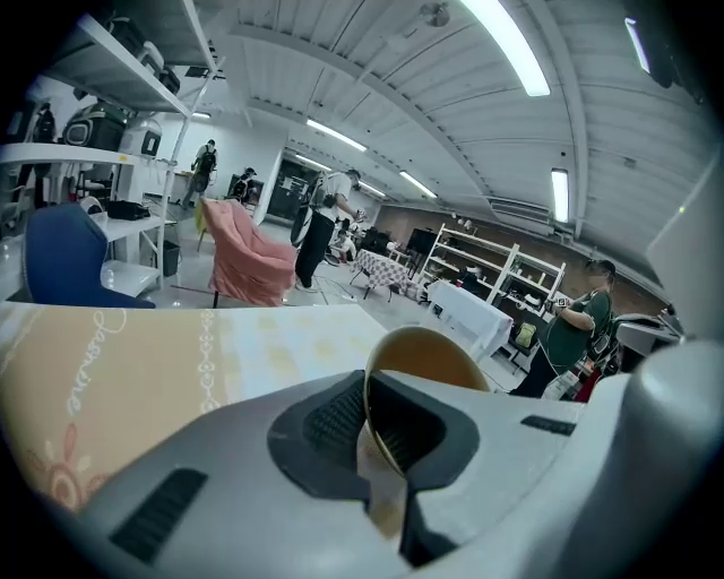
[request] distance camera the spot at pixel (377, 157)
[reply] 3.597 m
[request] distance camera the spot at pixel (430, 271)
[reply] 4.495 m
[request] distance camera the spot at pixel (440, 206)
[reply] 4.691 m
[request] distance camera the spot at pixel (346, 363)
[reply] 0.252 m
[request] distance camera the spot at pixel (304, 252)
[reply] 2.012 m
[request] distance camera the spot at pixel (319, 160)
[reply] 4.558 m
